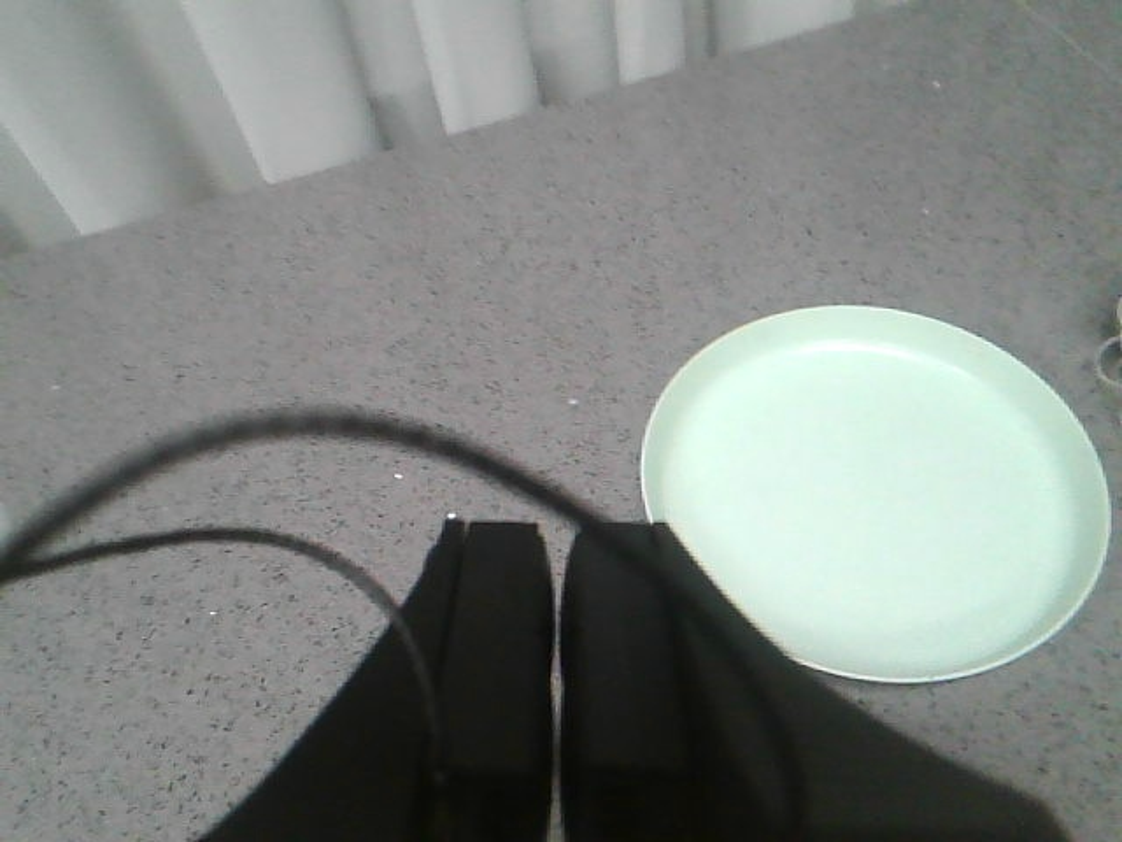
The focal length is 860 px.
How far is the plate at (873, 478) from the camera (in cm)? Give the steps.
True size ≈ 18.3 cm
Edges: (729, 333), (1039, 643)
Apparent size = √((1039 − 729)² + (643 − 333)²) = 438 px
Depth = focal length × true size ÷ apparent size = 860 × 18.3 ÷ 438 = 35.9 cm
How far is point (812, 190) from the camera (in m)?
0.510
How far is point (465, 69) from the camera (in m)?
0.578
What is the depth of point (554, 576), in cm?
36.2
